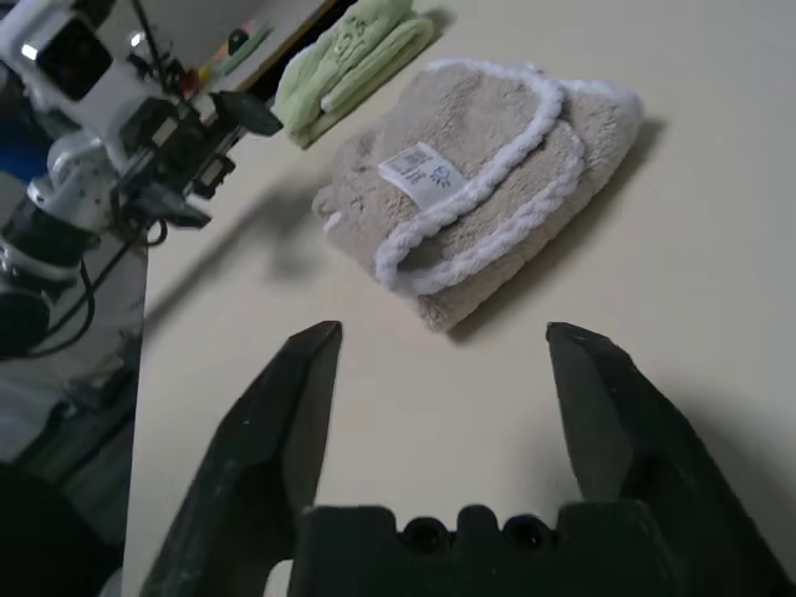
the white tag located at <418, 171> distance to camera	208 millimetres
the towel located at <445, 195> width estimate	122 millimetres
depth at the towel located at <445, 195>	203 millimetres
